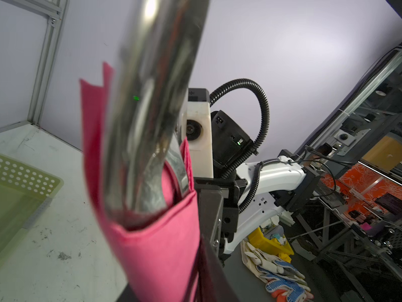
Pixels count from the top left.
<question>please estimate depth for the spot at pixel (24, 260)
In millimetres, please. Return JSON.</question>
<answer>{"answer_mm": 312}</answer>
<question>Could you estimate how far the roll at (157, 248) is from the camera in millimetres? Return JSON.</question>
<answer>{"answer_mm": 51}</answer>
<question>which one closer to camera, the spot at pixel (244, 289) or the spot at pixel (58, 225)? Return JSON.</question>
<answer>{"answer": "spot at pixel (58, 225)"}</answer>
